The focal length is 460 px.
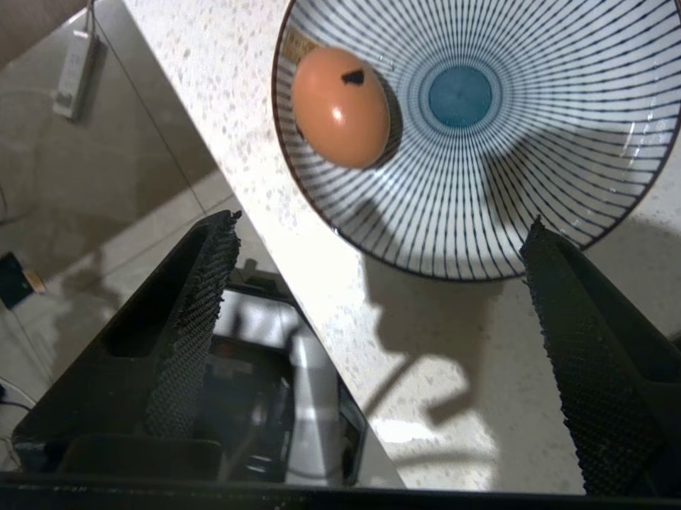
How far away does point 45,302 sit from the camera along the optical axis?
47.20 inches

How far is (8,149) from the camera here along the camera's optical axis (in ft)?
3.910

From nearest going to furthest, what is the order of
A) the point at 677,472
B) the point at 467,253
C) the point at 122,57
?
1. the point at 677,472
2. the point at 467,253
3. the point at 122,57

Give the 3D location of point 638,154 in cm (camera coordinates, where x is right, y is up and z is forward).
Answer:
(13.1, 4.4, 20.2)

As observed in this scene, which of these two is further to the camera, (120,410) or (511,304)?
(511,304)

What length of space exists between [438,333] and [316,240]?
0.269 feet

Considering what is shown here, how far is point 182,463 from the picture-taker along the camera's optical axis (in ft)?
0.204

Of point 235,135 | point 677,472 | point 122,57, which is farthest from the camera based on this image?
point 122,57

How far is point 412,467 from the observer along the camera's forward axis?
25.1cm

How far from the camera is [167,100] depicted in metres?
1.131

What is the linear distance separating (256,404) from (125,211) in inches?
24.76

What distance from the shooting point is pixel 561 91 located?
0.717ft

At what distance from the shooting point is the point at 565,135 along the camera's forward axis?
0.718 feet

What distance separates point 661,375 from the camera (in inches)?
3.07

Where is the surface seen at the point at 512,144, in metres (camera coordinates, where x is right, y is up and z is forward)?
(0.084, 0.054, 0.224)

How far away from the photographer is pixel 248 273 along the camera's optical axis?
1.082m

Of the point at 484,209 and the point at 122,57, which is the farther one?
the point at 122,57

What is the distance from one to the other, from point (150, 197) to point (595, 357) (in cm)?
119.7

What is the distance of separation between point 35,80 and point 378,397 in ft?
4.386

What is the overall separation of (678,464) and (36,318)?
1430mm

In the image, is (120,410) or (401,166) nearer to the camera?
(120,410)

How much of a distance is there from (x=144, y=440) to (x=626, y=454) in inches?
3.01

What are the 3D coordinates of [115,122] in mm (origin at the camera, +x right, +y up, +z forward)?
(-566, 334, 1150)
